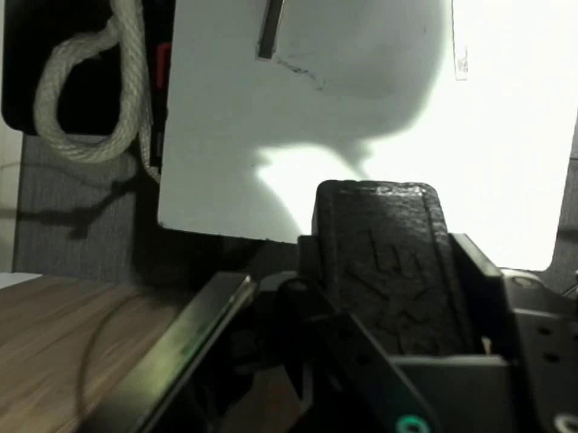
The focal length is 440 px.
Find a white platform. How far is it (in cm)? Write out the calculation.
Location: (356, 110)
Endpoints: (169, 101), (571, 135)
Size in the image = sqrt((571 - 169)^2 + (135 - 101)^2) = 403 px
Physical size ≈ 29.3 cm
Distance from the camera = focal length * physical size / size in the image = 440 * 29.3 / 403 = 32.0 cm
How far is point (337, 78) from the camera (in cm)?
32.2
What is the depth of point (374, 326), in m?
0.135
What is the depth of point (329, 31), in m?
0.320
